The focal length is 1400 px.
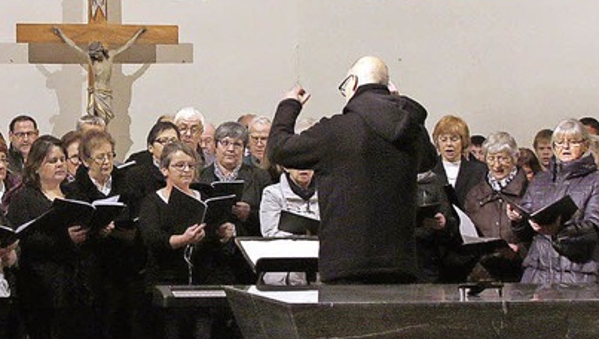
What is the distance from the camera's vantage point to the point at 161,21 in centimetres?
1305

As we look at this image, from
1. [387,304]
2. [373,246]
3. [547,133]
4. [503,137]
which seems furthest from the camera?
[547,133]

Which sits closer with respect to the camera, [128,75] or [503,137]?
[503,137]

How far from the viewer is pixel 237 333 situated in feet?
25.4

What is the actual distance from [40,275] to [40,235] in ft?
0.69

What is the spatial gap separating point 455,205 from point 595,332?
10.6ft

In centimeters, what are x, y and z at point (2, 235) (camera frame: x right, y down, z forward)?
(-139, 31, 653)

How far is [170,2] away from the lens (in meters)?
13.1

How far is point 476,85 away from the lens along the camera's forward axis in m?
12.6

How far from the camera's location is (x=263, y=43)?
13.2m

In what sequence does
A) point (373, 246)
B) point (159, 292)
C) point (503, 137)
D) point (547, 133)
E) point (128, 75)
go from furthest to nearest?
1. point (128, 75)
2. point (547, 133)
3. point (503, 137)
4. point (159, 292)
5. point (373, 246)

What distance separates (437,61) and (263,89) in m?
1.67

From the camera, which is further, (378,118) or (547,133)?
(547,133)

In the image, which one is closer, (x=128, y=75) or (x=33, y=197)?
(x=33, y=197)

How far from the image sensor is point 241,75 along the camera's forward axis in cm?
1311

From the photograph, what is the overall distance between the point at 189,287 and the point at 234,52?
6604 mm

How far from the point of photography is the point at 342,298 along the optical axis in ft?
16.0

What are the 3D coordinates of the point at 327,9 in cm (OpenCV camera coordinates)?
(26, -150, 1310)

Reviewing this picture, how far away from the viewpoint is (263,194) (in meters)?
8.05

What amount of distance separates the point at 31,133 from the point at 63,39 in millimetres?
2823

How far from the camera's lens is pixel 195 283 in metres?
7.72

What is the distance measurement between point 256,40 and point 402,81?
1463 millimetres

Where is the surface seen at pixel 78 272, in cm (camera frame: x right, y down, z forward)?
(-115, 54, 727)
